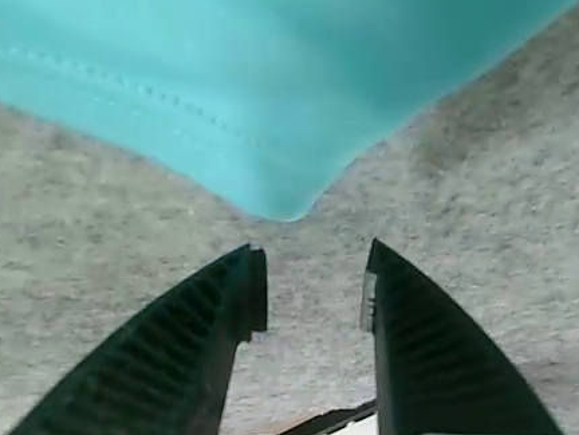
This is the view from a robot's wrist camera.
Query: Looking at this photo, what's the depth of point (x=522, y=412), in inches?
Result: 3.3in.
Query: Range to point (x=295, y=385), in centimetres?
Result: 22.1cm.
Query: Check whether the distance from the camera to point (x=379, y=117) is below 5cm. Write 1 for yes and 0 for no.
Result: 0
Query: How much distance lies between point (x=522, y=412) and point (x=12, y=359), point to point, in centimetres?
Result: 15.6cm.
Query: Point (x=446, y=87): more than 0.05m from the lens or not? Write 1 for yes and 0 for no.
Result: 1
